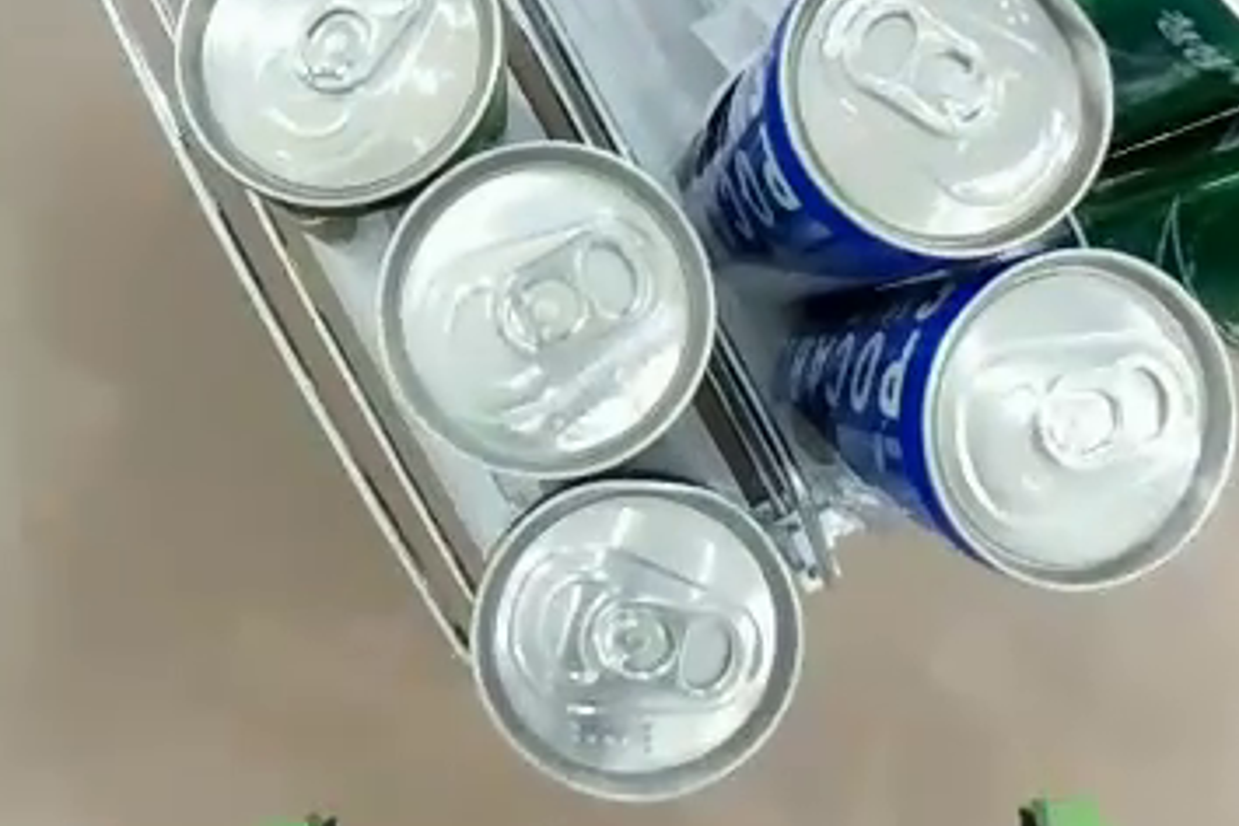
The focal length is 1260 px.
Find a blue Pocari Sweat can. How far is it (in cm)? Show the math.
Pixel: (915, 131)
Edges: (779, 31), (1047, 233)
Size in pixels = √((1047 − 779)² + (233 − 31)²) = 336 px
Actual size ≈ 4.9 cm
Distance from the camera = focal length × actual size / size in pixels = 1260 × 4.9 / 336 = 18.4 cm
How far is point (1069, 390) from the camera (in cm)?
18.1
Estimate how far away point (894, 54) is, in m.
0.175
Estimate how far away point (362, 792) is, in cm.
31.6
